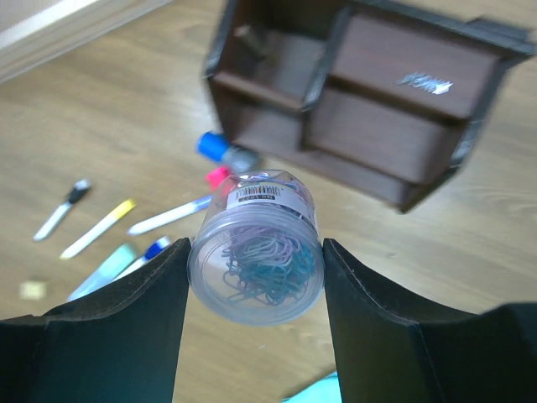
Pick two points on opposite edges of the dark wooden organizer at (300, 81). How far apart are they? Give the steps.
True span ≈ 18.5 cm
Edges: (216, 35), (481, 126)
Span in the image = √((481 − 216)² + (126 − 35)²) = 280 px
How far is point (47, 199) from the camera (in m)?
0.431
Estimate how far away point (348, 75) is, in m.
0.219
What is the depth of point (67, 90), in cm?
40.9
